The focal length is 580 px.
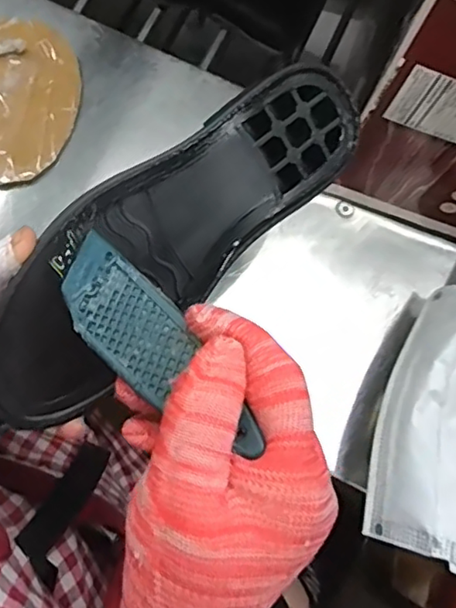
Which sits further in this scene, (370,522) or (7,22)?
(7,22)

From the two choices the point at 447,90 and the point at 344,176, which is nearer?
the point at 447,90

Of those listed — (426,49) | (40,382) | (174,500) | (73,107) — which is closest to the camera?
(174,500)

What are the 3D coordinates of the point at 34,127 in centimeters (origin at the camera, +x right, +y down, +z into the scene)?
(-14.8, -13.6, 41.4)

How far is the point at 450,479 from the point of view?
37.0 cm

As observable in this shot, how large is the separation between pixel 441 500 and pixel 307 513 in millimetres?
200

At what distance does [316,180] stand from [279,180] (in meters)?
0.022

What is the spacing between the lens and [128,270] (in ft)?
0.806

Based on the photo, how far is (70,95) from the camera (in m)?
0.426

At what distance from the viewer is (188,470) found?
191mm

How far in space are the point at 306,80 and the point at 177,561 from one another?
0.746 feet

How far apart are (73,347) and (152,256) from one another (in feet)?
0.194

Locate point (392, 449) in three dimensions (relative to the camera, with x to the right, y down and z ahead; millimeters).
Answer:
(98, 87, 386)

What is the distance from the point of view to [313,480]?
0.198 metres

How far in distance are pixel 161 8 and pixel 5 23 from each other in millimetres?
148

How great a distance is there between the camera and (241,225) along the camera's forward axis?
293 millimetres

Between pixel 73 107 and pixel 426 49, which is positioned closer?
pixel 426 49

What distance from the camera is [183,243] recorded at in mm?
285

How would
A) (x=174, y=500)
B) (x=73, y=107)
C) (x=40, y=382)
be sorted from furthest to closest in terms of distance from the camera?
(x=73, y=107) > (x=40, y=382) > (x=174, y=500)

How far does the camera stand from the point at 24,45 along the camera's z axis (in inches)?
16.50

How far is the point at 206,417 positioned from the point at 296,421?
0.030 meters

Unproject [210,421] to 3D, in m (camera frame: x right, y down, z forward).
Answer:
(-0.007, 0.037, 0.193)

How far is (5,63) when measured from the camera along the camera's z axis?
419 millimetres
